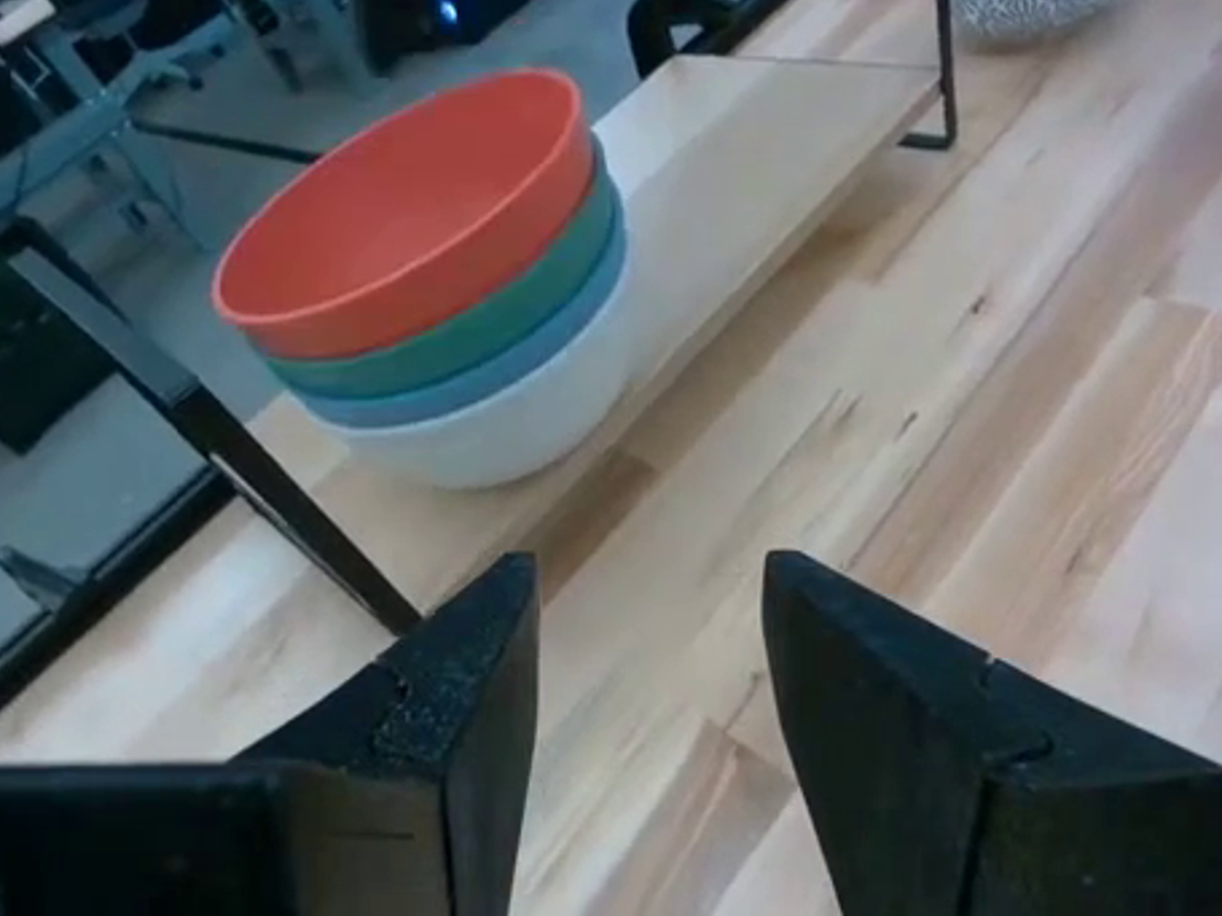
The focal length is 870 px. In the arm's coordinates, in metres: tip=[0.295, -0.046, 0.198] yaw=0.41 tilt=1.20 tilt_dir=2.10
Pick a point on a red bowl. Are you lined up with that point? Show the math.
Red bowl: pixel (409, 194)
Where the gripper would land if it went straight down: below the picture
Offset right in the picture ≈ -0.112 m
Offset up in the picture ≈ 0.312 m
Picture right, in the arm's axes = (cos(yaw), sin(yaw)) = (cos(0.41), sin(0.41)) = (0.917, 0.399)
Picture up, in the arm's axes = (-sin(yaw), cos(yaw)) = (-0.399, 0.917)
Move = offset right × picture right + offset up × picture up = -0.112 × (0.917, 0.399) + 0.312 × (-0.399, 0.917) = (-0.227, 0.241) m
Target = tip + move = (0.295, -0.046) + (-0.227, 0.241) = (0.068, 0.195) m
Distance to move = √((-0.227)² + 0.241²) = 0.331 m
Lined up (within 0.02 m)? 0.331 ≥ 0.02, so no
